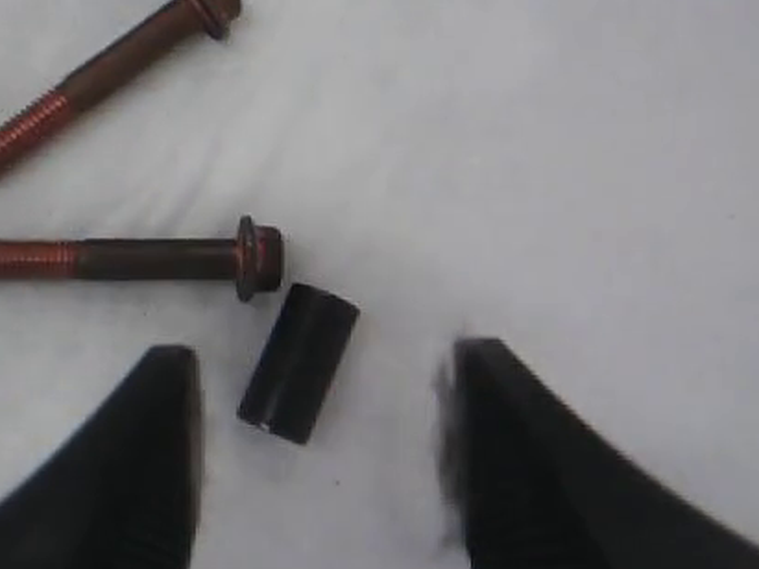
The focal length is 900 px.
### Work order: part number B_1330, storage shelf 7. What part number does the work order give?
The work order gives part number B_1330.

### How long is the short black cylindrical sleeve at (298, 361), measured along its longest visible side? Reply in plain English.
The longest side of the short black cylindrical sleeve at (298, 361) is approximately 3.4 cm.

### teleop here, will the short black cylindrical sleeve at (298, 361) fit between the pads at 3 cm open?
yes

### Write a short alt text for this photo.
Gripper above hardware on a white surface

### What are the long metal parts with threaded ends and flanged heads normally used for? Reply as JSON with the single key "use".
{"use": "fastening parts together"}

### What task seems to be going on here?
Picking up a small part

